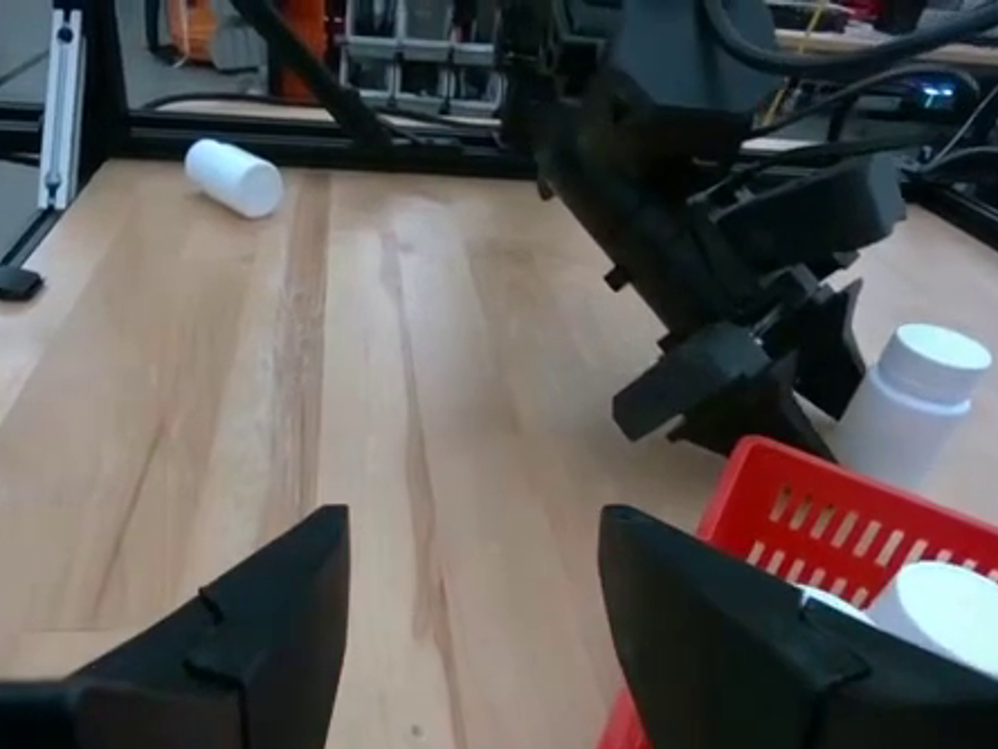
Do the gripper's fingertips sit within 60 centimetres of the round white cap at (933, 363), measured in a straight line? yes
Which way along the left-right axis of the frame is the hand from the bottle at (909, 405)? left
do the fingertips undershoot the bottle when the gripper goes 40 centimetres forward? no
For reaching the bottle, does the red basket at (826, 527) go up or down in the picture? up
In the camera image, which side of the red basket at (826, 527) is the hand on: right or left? left
